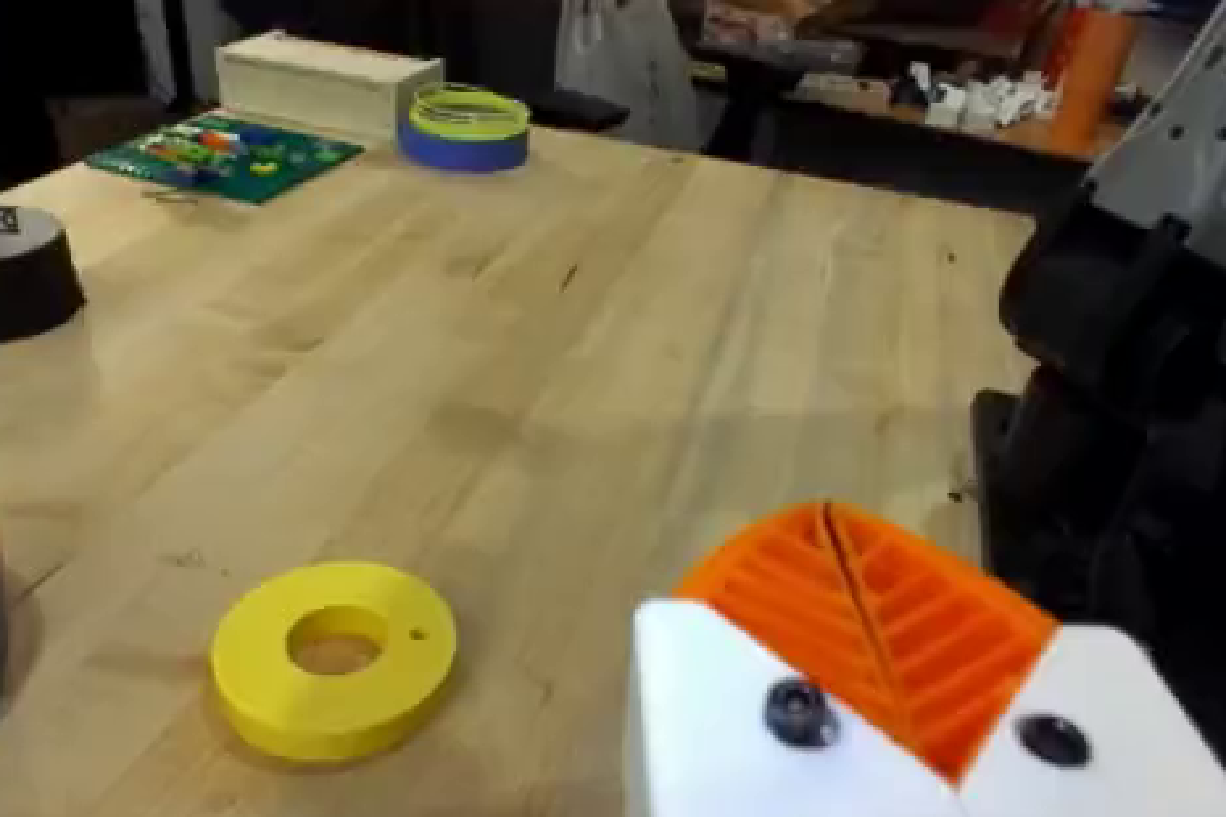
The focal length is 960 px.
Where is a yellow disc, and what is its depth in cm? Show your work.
Location: (325, 712)
Endpoints: (212, 661), (452, 661)
Size in pixels = 452 - 212 = 240 px
True size: about 8.5 cm
Distance from the camera = focal length * true size / size in pixels = 960 * 8.5 / 240 = 34.0 cm
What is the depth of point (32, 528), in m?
0.416
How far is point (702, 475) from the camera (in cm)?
49.1
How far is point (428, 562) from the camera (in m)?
0.421
